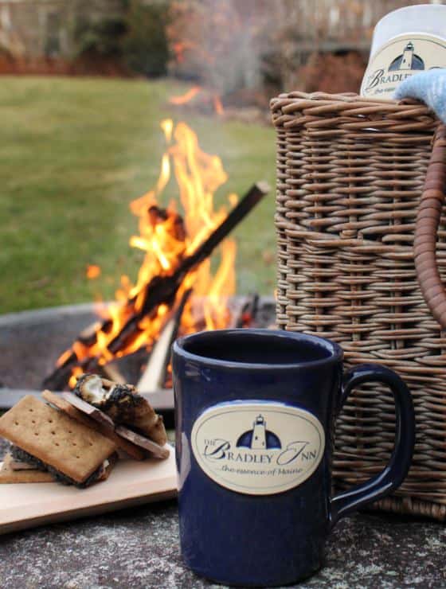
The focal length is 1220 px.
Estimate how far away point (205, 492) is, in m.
0.57
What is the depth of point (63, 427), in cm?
64.7
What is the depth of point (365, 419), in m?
0.63
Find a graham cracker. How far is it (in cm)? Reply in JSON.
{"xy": [94, 425], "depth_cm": 65.6}
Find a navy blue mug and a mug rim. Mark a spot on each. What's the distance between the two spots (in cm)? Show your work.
Navy blue mug: at (268, 451), depth ≈ 55.2 cm
Mug rim: at (266, 365), depth ≈ 54.8 cm
Difference across the image ≈ 3.9 cm
Depth difference = 55.2 − 54.8 = 0.4 cm
Distance = √(difference across the image² + depth difference²) = √(3.9² + 0.4²) = 3.9 cm
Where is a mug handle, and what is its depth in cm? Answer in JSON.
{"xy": [400, 448], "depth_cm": 59.0}
